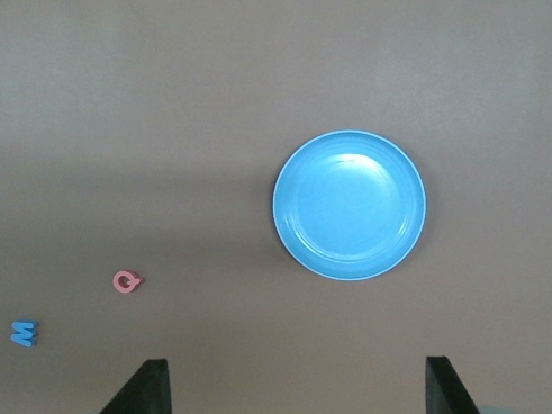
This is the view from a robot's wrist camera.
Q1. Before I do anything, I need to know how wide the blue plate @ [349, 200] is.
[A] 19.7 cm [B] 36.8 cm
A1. A

